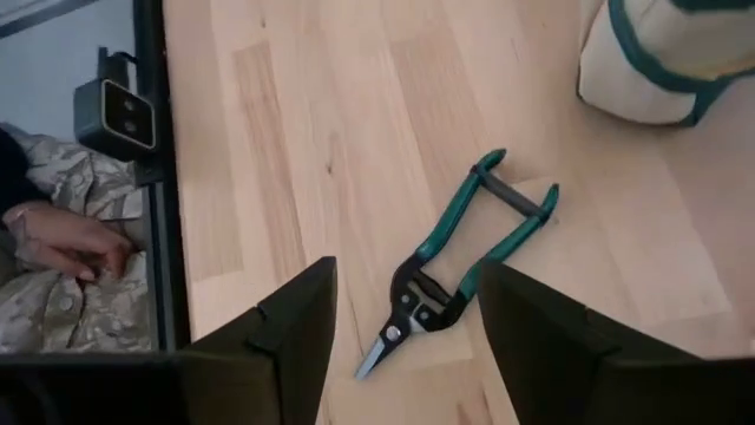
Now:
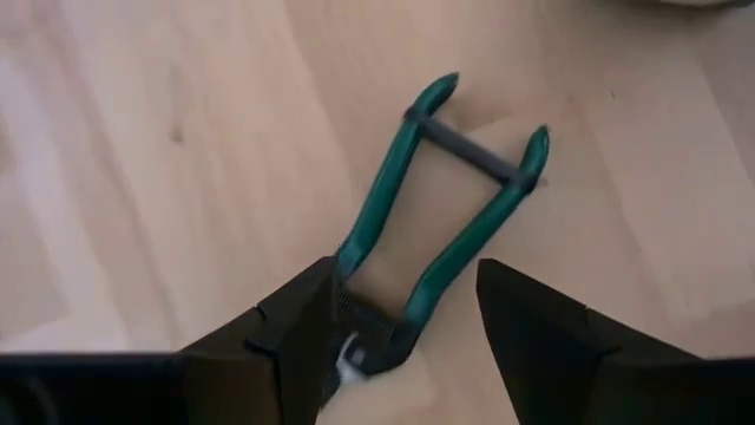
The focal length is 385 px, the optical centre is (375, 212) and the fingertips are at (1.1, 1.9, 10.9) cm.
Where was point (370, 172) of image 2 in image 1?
[445, 202]
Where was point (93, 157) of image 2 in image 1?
[278, 178]
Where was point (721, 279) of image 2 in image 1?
[678, 298]
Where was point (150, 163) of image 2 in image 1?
[310, 184]
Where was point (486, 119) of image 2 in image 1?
[522, 178]
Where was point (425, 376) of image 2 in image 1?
[466, 338]
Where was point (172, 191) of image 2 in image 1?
[321, 202]
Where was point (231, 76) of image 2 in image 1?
[367, 138]
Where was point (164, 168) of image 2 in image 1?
[318, 188]
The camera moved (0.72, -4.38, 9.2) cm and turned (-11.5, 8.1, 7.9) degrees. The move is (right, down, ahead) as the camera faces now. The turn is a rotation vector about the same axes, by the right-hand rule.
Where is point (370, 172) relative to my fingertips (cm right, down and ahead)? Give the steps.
In image 1: (445, 202)
Lens distortion: small
With the camera's turn undone = (445, 202) rotated by (11.5, -8.1, -7.9) degrees = (384, 118)
Disparity in y = 118 - 172 = -54 px
Pixels from centre = 118 - 212 = -94 px
Depth = (focal length · move down - pixels from centre · move ahead) / disparity = (385 · (-4.38) - (-94) · 9.2) / (-54) = (-1686.3 - (-864.8)) / (-54) = -821.5 / (-54) = 15.2 cm
Right of the camera = (x - centre x) · depth / focal length = (370 - 375) · 15.2 / 385 = -0.2 cm
Down from the camera = (y - centre y) · depth / focal length = (172 - 212) · 15.2 / 385 = -1.6 cm
Offset = (right, down, depth) - fingertips = (-0.2, -1.6, 15.2) - (1.1, 1.9, 10.9) = (-1.3, -3.5, 4.3) cm
Between the fingers? no
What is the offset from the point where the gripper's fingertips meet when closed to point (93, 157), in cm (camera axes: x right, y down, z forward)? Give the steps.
In image 1: (278, 178)
Lens distortion: small
With the camera's turn undone = (278, 178) rotated by (11.5, -8.1, -7.9) degrees = (203, 113)
Disparity in x = 203 - 93 = 110 px
Pixels from centre = 203 - 375 = -172 px
Depth = (focal length · move right - pixels from centre · move ahead) / disparity = (385 · 0.72 - (-172) · 9.2) / 110 = (277.2 - (-1582.4)) / 110 = 1859.6 / 110 = 16.9 cm
Right of the camera ≈ -12.6 cm
Down from the camera ≈ -2.4 cm
Offset = (right, down, depth) - fingertips = (-12.6, -2.4, 16.9) - (1.1, 1.9, 10.9) = (-13.7, -4.3, 6.0) cm
Between the fingers? no
